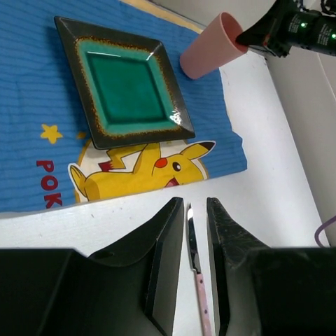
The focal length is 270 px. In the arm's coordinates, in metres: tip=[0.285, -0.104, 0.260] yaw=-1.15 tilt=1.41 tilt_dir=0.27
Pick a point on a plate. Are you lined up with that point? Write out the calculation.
Plate: pixel (125, 84)
Where the gripper would land if lowered vertically: (56, 258)
Offset right in the image ~ 0.042 m
Offset up in the image ~ 0.286 m
Image right, in the arm's axes = (cos(yaw), sin(yaw)) = (cos(-1.15), sin(-1.15)) = (0.408, -0.913)
Image up, in the arm's axes = (-sin(yaw), cos(yaw)) = (0.913, 0.408)
Move = offset right * image right + offset up * image up = 0.042 * (0.408, -0.913) + 0.286 * (0.913, 0.408) = (0.278, 0.078) m
New position = tip + move = (0.285, -0.104) + (0.278, 0.078) = (0.563, -0.026) m
Distance to move = sqrt(0.278**2 + 0.078**2) = 0.289 m
Lined up (within 0.02 m)? 0.289 >= 0.02, so no
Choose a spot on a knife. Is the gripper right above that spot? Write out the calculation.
Knife: pixel (194, 252)
Where the gripper would land if lowered vertically: (56, 258)
Offset right in the image ~ 0.212 m
Offset up in the image ~ 0.032 m
Image right, in the arm's axes = (cos(yaw), sin(yaw)) = (cos(-1.15), sin(-1.15)) = (0.408, -0.913)
Image up, in the arm's axes = (-sin(yaw), cos(yaw)) = (0.913, 0.408)
Move = offset right * image right + offset up * image up = 0.212 * (0.408, -0.913) + 0.032 * (0.913, 0.408) = (0.116, -0.180) m
New position = tip + move = (0.285, -0.104) + (0.116, -0.180) = (0.401, -0.284) m
Distance to move = sqrt(0.116**2 + (-0.180)**2) = 0.214 m
Lined up (within 0.02 m)? 0.214 >= 0.02, so no
